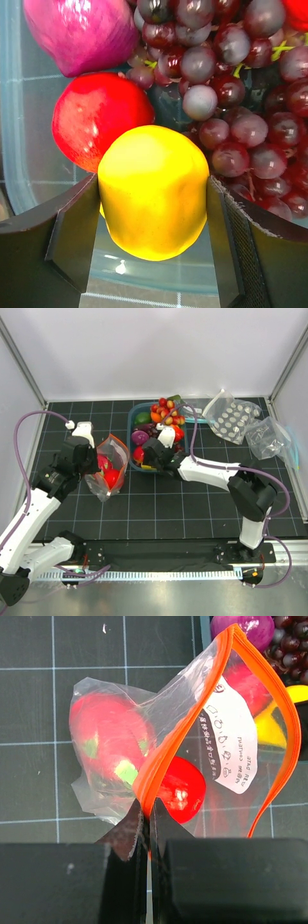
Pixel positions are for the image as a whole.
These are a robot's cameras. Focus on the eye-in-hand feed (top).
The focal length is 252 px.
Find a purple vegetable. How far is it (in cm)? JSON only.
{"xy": [79, 32], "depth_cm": 15.0}
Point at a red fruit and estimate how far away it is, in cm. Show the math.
Pixel: (100, 125)
Opposite edges: (59, 148), (134, 83)
Size in pixels = sqrt((134 - 59)^2 + (148 - 83)^2) = 99 px
True size ≈ 6.9 cm
Depth = focal length * true size / size in pixels = 252 * 6.9 / 99 = 17.6 cm
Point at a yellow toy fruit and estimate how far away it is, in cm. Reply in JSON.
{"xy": [152, 189], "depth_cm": 12.1}
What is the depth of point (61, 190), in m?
0.250
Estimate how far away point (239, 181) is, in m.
0.154
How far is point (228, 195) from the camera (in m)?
0.111
